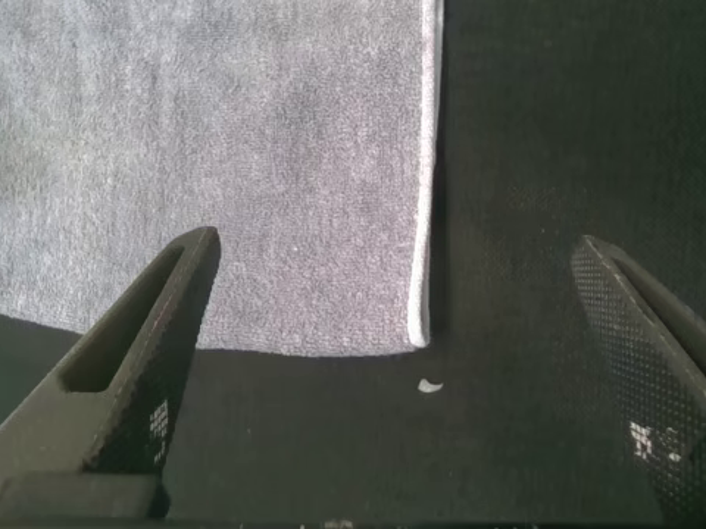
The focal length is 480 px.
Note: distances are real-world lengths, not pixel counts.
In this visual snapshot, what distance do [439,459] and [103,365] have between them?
17.4cm

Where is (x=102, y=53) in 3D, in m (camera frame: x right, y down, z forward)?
(-0.142, -0.120, 0.272)

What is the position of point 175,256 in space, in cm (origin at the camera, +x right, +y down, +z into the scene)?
(-4.0, -0.2, 10.9)

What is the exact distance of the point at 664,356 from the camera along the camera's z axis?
0.277ft

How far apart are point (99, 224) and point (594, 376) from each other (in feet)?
0.88

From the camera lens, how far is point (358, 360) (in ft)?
0.77

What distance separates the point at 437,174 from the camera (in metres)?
0.23

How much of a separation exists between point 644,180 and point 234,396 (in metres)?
0.22

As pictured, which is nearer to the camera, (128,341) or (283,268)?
(128,341)

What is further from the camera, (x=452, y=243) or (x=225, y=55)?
(x=225, y=55)

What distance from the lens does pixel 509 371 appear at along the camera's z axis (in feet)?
0.70

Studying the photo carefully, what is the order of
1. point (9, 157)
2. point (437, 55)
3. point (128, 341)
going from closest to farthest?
point (128, 341)
point (437, 55)
point (9, 157)

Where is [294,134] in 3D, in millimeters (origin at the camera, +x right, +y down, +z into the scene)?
(-29, -65, 241)

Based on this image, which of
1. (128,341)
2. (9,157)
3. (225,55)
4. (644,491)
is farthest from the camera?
(9,157)

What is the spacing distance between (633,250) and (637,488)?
0.327 feet

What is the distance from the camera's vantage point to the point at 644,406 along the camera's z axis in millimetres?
91

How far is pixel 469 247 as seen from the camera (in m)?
0.22

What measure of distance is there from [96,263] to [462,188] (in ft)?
0.69

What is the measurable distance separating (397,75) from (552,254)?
11.0cm

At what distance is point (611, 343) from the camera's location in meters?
0.10

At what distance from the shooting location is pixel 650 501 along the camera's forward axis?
0.19m

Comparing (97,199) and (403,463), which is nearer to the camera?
(403,463)

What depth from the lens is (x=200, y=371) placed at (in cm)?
25.9
